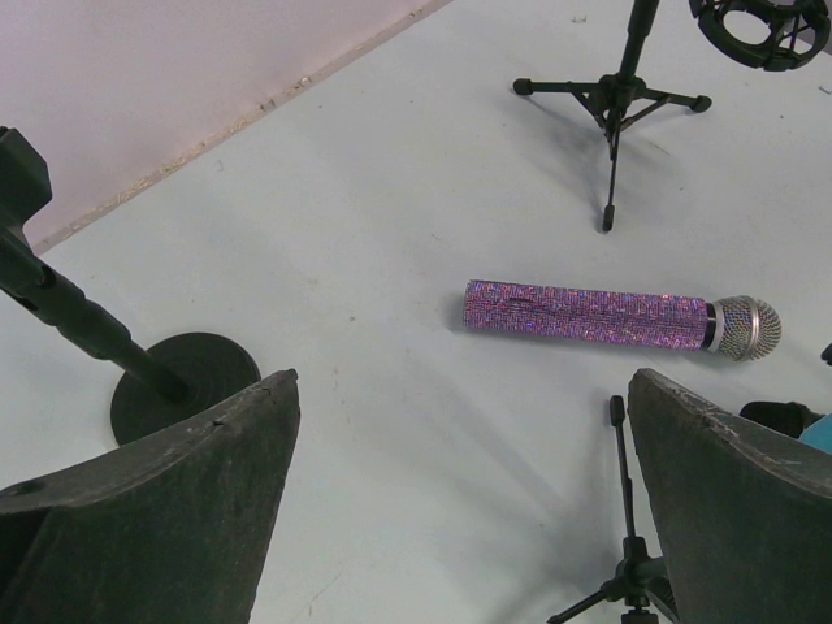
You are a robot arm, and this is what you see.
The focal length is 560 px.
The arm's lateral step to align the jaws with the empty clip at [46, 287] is 8.1 in left.
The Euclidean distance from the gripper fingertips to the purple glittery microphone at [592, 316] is 11.4 in.
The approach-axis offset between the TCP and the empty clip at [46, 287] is 4.1 in.
